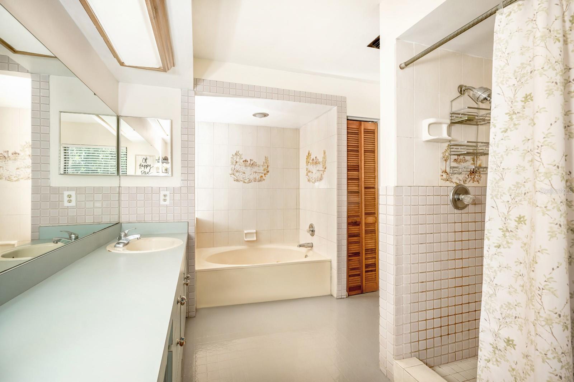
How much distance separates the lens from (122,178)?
2.43m

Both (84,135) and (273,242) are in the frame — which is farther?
(273,242)

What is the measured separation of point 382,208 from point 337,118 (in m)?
1.51

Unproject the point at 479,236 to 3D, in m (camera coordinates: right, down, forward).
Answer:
(1.33, 0.32, 1.93)

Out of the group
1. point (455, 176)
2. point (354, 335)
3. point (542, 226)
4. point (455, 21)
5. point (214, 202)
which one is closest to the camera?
point (542, 226)

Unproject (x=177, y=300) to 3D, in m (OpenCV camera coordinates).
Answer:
(-0.47, 0.47, 1.19)

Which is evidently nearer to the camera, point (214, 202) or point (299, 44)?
point (299, 44)

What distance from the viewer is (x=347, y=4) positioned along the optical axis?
6.24 ft

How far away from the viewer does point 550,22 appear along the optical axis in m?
1.02

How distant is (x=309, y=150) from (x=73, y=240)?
277 cm

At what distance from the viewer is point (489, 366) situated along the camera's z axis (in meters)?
1.18

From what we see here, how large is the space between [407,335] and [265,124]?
2.90 meters

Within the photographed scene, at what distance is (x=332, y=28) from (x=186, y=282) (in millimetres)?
2285

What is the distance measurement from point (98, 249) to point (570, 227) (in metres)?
2.44

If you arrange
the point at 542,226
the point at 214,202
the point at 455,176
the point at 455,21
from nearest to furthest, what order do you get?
the point at 542,226, the point at 455,21, the point at 455,176, the point at 214,202

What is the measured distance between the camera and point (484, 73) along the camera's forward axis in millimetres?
2002

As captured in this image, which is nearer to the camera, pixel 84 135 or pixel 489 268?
pixel 489 268

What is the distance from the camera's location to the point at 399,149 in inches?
67.9

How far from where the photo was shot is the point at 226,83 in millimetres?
2666

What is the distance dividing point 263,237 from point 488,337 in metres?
2.93

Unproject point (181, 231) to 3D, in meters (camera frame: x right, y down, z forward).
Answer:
(-0.96, 0.37, 2.53)

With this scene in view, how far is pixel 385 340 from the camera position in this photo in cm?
179

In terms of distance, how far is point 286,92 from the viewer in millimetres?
2854
